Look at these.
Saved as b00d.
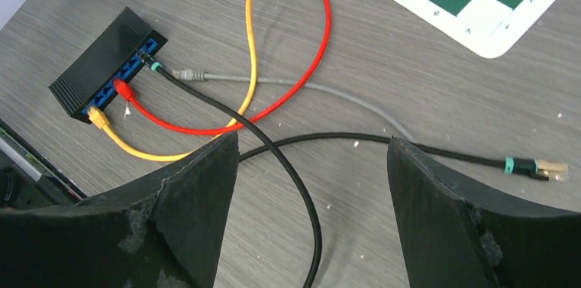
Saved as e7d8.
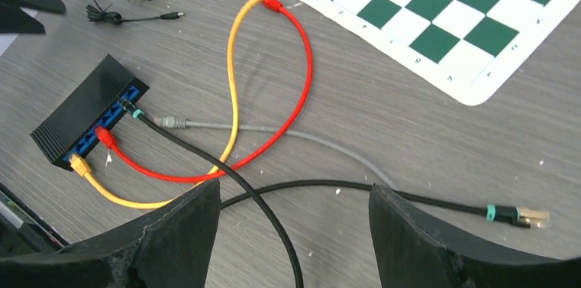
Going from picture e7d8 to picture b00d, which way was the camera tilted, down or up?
Down.
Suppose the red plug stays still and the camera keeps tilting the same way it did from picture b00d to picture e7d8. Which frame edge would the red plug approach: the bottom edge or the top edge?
The bottom edge.
